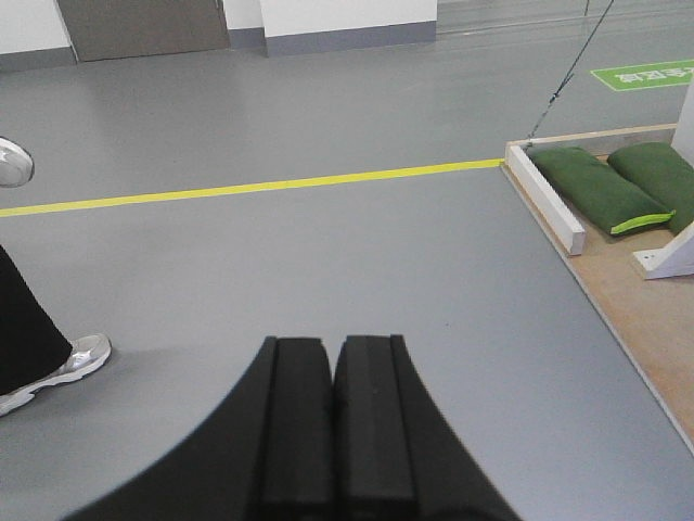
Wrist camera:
The distance between the camera and the surface at column 310, row 502 comes out to 0.09 meters.
The distance between the camera and the surface at column 411, row 211 comes out to 1.75 meters.
The distance between the camera and the surface at column 435, row 123 comes out to 2.27 meters.
The distance between the camera and the surface at column 271, row 457 comes out to 0.10 meters.
The distance between the camera and the surface at column 248, row 20 comes out to 3.31 meters.
The distance between the camera and the surface at column 264, row 485 comes out to 0.09 meters.
The camera is separated from the surface at column 403, row 116 by 2.35 meters.
The estimated distance from the surface at column 310, row 502 to the surface at column 435, row 123 is 2.28 meters.
